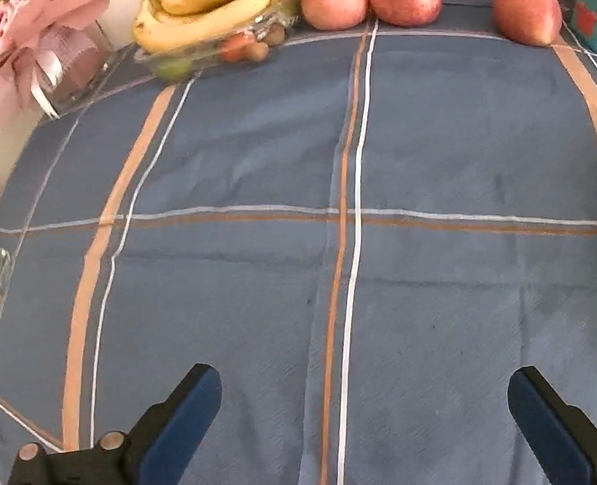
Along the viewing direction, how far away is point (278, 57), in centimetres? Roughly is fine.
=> 32 cm.
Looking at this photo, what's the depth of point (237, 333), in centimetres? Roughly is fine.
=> 20 cm.
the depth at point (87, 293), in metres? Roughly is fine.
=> 0.26 m.
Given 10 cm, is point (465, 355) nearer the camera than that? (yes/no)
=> No.
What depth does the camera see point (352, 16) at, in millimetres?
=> 300 mm.
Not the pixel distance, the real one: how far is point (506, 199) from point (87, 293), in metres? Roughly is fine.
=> 0.33 m.
